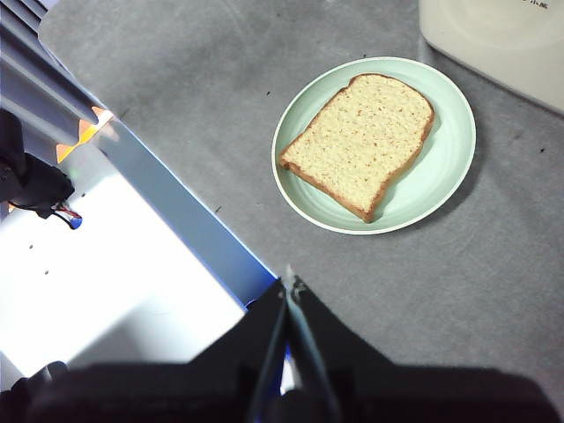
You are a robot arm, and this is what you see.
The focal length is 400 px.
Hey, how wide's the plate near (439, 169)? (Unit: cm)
19.7
